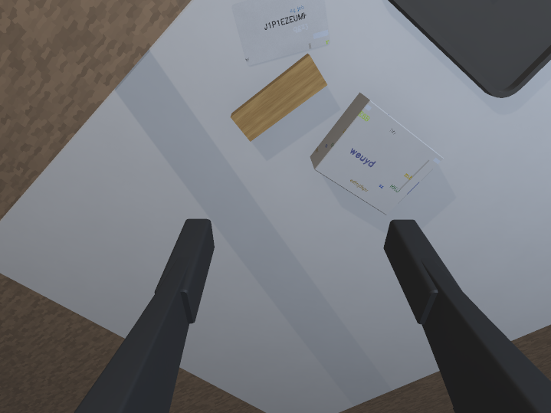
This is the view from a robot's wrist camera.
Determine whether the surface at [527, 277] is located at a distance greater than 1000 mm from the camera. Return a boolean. false
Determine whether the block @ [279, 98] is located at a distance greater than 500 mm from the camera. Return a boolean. false
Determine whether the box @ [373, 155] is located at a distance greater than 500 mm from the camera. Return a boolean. false
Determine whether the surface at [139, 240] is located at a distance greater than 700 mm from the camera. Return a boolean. false
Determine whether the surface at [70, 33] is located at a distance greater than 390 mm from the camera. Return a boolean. true
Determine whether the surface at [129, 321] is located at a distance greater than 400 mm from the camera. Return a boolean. true
